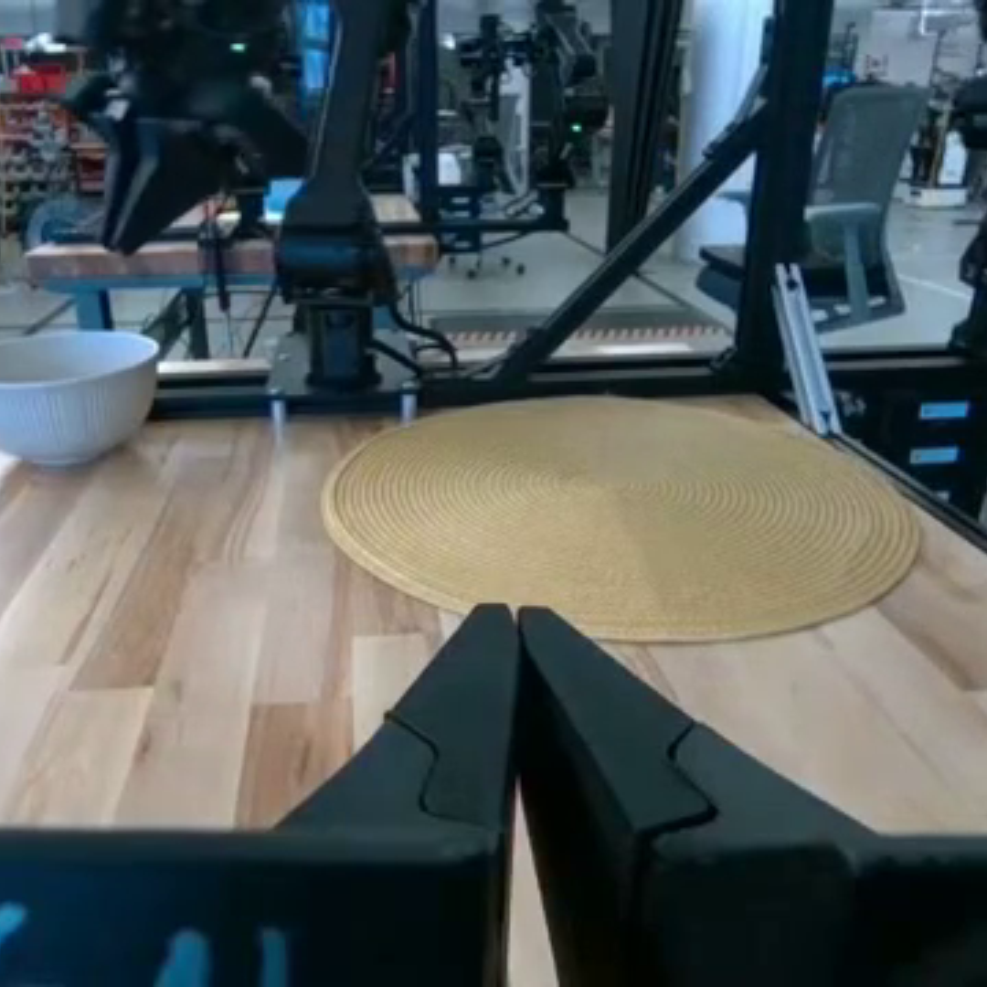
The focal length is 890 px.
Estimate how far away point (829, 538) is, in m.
0.527
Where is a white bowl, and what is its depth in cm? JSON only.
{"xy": [50, 387], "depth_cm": 60.7}
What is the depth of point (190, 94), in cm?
51.7
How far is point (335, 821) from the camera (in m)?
0.058
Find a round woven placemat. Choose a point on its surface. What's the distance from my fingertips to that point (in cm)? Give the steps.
Where the fingertips would meet: at (527, 655), depth ≈ 11.0 cm
Round woven placemat: at (662, 519), depth ≈ 55.5 cm
Ahead = object depth - fingertip depth = 55.5 - 11.0 = 44.5 cm
Right of the fingertips ≈ 12.5 cm
Down from the fingertips ≈ -0.7 cm
Straight-line distance = √(ahead² + right² + down²) = √(44.5² + 12.5² + (-0.7)²) = 46.2 cm
